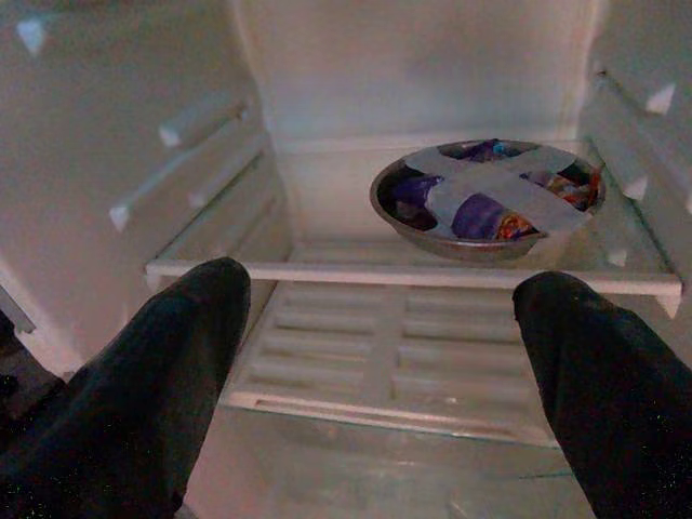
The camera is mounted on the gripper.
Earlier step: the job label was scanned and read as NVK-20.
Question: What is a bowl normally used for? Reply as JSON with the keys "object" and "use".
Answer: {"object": "bowl", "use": "holding or serving food"}

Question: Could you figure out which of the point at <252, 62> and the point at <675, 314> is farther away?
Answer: The point at <252, 62>

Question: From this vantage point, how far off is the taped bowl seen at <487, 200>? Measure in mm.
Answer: About 285mm

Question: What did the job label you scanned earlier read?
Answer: The job label read NVK-20.

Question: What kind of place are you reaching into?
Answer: Inside a refrigerator

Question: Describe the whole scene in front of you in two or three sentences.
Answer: I am looking into a mostly empty white refrigerator with ridged side walls and shelves. A round metal bowl sits on the upper shelf towards the right, holding colourful purple and orange wrappers under crossed strips of pale tape. My two dark gripper fingers reach in from the lower left and lower right.

